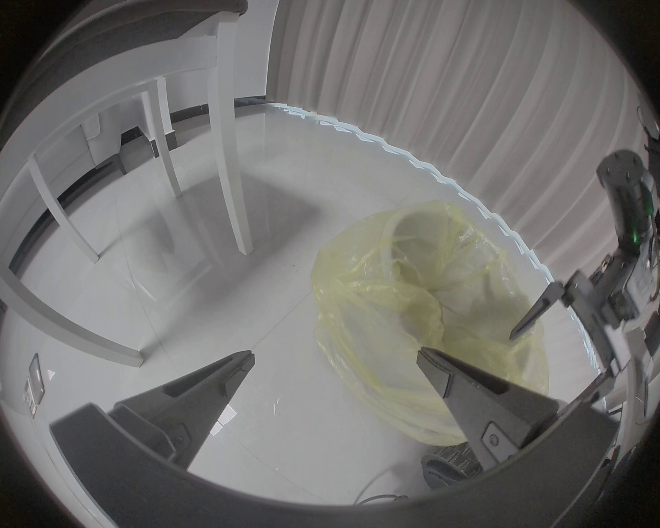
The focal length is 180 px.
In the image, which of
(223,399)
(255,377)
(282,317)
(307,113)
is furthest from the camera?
(307,113)

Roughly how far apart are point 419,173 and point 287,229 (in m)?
0.96

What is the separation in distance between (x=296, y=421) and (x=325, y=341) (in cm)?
14.9

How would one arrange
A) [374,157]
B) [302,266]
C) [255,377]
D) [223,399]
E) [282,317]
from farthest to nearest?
[374,157] → [302,266] → [282,317] → [255,377] → [223,399]

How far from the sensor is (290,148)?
30.28 inches

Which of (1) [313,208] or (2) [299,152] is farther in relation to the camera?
(2) [299,152]

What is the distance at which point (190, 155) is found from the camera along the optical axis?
0.61m

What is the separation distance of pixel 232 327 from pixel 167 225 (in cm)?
36.6

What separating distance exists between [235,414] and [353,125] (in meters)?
1.67

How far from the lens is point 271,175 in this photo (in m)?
0.59

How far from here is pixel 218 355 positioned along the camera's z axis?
263 mm

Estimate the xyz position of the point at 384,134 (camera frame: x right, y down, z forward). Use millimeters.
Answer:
(395, -952, 1085)

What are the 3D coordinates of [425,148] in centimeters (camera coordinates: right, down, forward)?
(62.3, -76.7, 95.4)

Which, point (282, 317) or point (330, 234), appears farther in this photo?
point (330, 234)

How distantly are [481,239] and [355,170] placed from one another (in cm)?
68.0

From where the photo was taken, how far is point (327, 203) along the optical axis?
556mm

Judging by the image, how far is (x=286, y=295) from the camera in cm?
35.7

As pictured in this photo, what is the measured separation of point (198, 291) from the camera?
12.43 inches

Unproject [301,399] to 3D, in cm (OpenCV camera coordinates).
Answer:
(-4.8, 22.7, 25.4)

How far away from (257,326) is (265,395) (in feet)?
0.41

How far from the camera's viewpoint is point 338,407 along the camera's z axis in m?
0.26

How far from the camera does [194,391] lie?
0.147 ft

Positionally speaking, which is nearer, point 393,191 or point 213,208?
point 213,208
